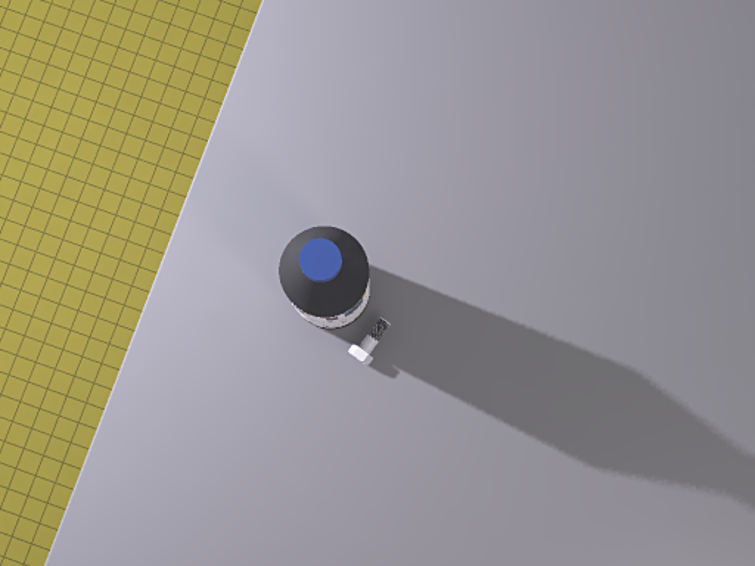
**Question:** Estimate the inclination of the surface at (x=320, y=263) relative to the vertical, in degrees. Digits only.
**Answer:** 90

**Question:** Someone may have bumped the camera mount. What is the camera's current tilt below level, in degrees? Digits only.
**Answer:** 83

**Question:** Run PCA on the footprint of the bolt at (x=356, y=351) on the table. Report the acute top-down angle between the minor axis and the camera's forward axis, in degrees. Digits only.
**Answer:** 54

